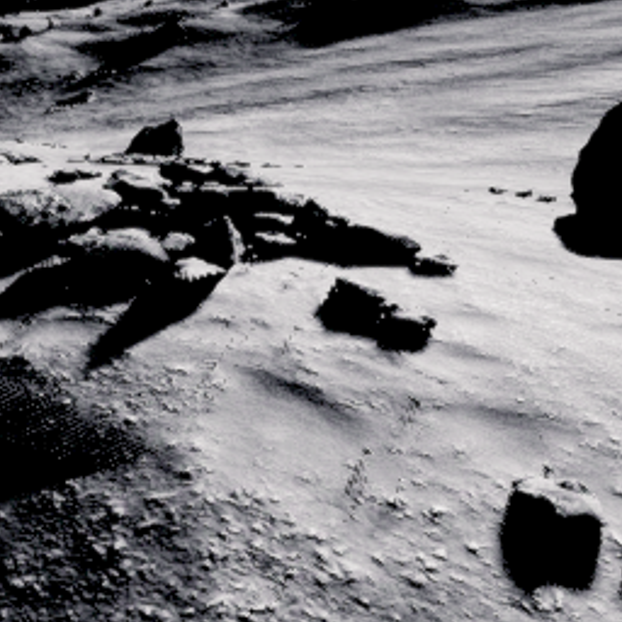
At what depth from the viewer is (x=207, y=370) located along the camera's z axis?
677 cm

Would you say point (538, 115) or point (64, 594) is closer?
point (64, 594)

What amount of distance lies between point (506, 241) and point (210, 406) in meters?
7.70

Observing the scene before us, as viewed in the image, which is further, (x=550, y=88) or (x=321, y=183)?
(x=550, y=88)

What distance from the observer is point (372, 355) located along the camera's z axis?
24.4ft

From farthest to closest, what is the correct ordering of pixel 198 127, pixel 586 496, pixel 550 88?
1. pixel 198 127
2. pixel 550 88
3. pixel 586 496

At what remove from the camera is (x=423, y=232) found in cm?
1272

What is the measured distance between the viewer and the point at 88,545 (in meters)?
5.02

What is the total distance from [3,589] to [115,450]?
4.10 ft

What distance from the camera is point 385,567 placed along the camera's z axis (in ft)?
16.2

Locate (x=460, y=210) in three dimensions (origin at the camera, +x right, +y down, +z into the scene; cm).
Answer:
(285, -208, 1593)

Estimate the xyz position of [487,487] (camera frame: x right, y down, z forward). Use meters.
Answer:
(1.14, 1.15, 5.81)

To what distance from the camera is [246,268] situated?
9.25m

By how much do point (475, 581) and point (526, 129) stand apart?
4686 centimetres

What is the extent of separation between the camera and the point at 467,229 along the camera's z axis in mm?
13488

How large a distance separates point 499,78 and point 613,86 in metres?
13.4

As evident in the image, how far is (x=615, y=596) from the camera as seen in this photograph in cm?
504

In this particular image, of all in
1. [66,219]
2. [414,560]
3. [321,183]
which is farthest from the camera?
[321,183]

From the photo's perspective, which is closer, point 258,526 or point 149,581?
point 149,581

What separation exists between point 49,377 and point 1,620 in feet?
7.55

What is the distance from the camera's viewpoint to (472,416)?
6657mm

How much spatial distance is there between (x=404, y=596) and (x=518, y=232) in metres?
10.00

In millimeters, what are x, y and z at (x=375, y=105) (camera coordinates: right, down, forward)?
(5267, -17777, 66440)
